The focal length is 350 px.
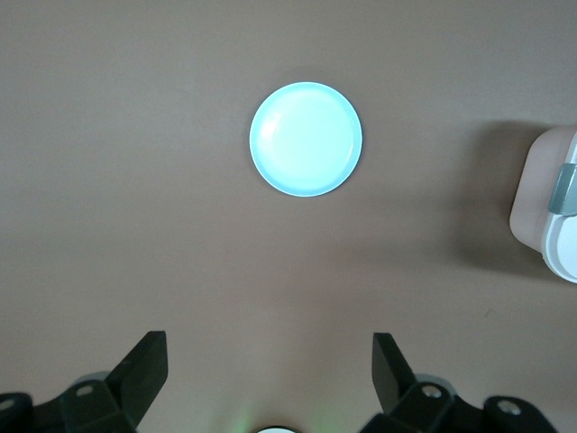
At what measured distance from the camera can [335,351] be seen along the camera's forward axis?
66.6cm

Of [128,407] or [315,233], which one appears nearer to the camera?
[128,407]

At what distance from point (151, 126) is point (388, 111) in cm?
40.2

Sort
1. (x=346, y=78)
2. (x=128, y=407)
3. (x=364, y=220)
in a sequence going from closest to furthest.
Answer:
(x=128, y=407) → (x=346, y=78) → (x=364, y=220)

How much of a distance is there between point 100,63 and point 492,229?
73.0 centimetres

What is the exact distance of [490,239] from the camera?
0.608 m

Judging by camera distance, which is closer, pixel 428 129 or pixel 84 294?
pixel 428 129

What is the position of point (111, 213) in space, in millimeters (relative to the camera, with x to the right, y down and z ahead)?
(-329, -13, 636)

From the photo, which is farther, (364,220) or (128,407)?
(364,220)

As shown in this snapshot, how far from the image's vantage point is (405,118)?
0.577 meters

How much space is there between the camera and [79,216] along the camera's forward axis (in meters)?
0.640

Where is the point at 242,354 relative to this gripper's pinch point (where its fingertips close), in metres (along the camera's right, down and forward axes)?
(-0.085, 0.197, 0.513)

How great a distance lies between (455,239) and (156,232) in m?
0.537

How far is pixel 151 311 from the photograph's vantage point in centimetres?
67.0

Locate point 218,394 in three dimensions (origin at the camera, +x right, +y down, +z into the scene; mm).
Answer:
(-146, 350, 698)

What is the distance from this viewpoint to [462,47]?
1.807ft

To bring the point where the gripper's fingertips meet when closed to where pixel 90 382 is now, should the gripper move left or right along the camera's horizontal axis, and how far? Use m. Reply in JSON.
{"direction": "left", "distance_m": 0.053}

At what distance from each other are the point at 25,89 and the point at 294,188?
497 mm

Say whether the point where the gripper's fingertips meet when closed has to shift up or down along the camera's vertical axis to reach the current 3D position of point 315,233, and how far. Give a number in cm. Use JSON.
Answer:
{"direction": "up", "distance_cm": 4.0}

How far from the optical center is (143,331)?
0.680m

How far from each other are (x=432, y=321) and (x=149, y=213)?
1.825 feet

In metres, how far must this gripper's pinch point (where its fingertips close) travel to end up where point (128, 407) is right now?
0.065

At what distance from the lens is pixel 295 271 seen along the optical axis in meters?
0.639

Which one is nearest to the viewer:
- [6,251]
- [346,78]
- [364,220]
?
[346,78]

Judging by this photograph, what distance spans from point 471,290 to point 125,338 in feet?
2.180

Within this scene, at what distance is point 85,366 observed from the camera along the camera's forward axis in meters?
0.702

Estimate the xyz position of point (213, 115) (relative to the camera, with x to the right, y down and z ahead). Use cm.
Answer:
(-13.3, -17.9, 59.3)
